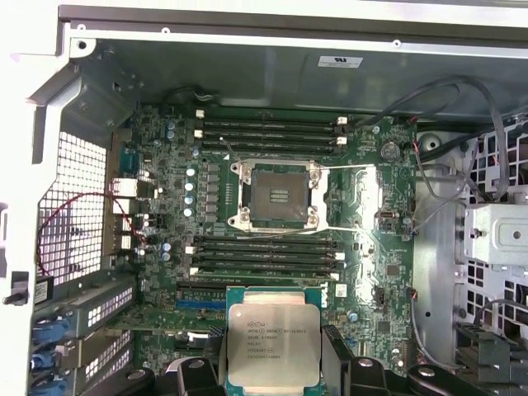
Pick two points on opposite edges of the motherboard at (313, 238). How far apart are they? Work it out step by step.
Actual size ≈ 27.5 cm
Edges: (146, 238), (412, 239)
Apparent size = √((412 - 146)² + (239 - 238)²) = 266 px
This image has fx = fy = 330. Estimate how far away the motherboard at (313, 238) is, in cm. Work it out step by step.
Distance = focal length · actual size / apparent size = 330 · 27.5 / 266 = 34.1 cm
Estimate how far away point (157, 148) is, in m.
0.340
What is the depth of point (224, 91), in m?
0.307
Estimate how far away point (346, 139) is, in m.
0.325
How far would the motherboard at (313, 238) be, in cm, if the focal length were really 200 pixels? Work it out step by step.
Distance = focal length · actual size / apparent size = 200 · 27.5 / 266 = 20.7 cm
